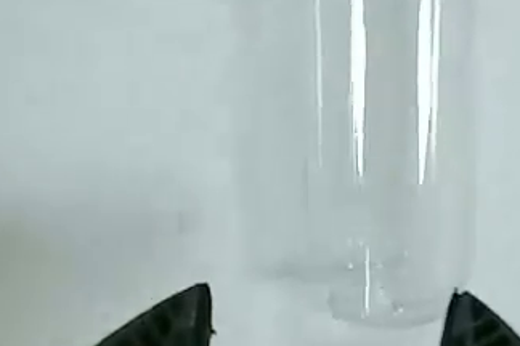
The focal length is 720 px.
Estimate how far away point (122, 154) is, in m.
0.194
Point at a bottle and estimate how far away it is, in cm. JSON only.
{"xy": [353, 2], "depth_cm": 19.7}
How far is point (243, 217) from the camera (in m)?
0.203
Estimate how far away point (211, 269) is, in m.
0.205
